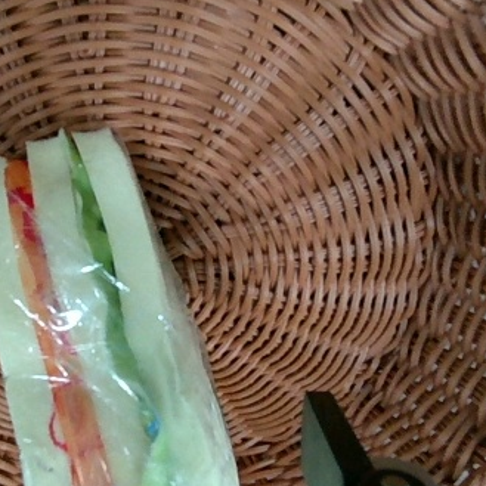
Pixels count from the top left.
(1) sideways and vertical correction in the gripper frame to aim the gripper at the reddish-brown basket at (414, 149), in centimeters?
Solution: Move the gripper 8.9 cm to the right and 6.9 cm up.
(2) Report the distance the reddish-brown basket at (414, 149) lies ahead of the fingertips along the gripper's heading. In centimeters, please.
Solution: Roughly 3.6 cm ahead of the tips.
